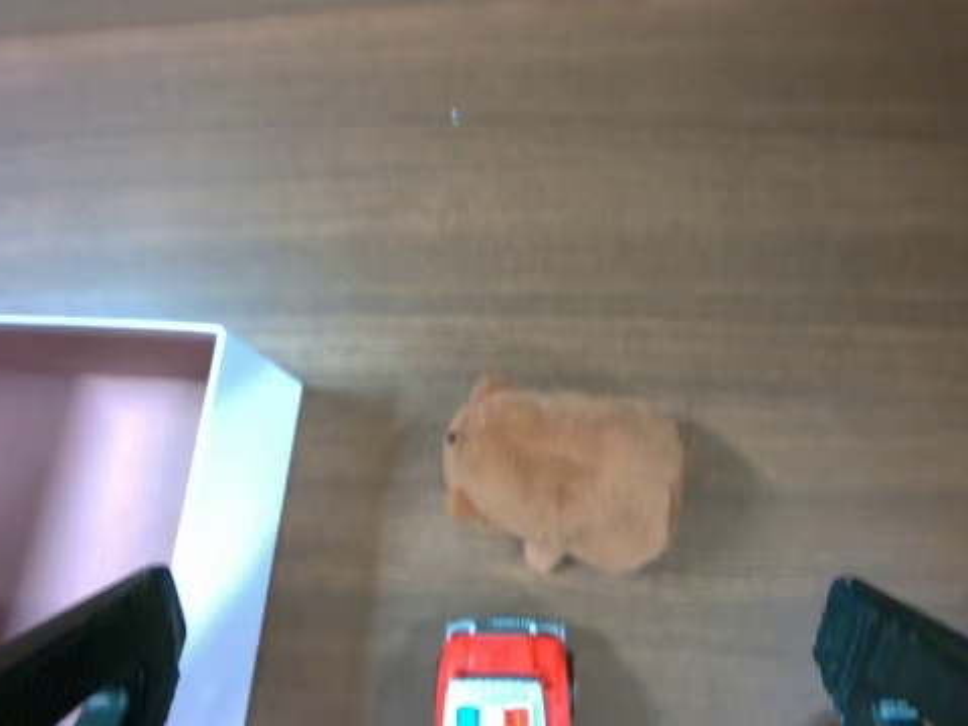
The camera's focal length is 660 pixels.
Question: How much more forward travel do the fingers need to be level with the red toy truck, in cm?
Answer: approximately 11.5 cm

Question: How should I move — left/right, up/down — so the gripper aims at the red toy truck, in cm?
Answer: 0.3 cm to the left, 15.5 cm down

